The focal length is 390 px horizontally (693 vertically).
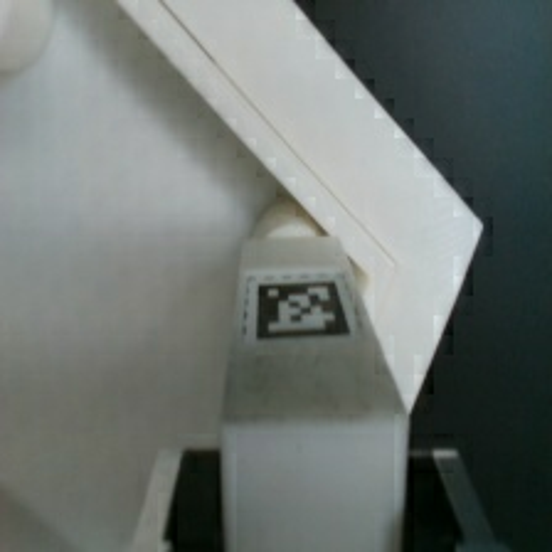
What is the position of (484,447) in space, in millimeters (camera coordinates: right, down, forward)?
(89, 43, 170)

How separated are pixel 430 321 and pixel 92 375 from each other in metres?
0.130

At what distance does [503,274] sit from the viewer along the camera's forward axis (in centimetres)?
15.9

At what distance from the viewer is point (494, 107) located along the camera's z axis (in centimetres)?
15.0

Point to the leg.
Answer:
(301, 346)

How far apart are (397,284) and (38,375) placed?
0.142m

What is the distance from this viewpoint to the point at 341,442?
64 millimetres

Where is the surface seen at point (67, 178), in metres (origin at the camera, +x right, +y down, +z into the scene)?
(-0.080, -0.020, 0.147)

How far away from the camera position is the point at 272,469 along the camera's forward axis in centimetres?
6.4

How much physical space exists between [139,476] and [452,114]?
0.497 feet

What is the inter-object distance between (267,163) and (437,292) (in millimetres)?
61

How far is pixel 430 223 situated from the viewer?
12.7cm

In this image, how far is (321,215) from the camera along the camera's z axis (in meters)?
0.127

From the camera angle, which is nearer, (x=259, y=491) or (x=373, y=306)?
(x=259, y=491)

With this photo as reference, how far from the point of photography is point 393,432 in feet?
0.211

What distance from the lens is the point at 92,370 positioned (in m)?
0.158

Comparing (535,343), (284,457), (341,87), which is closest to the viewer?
(284,457)

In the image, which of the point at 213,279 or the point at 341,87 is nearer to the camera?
the point at 341,87
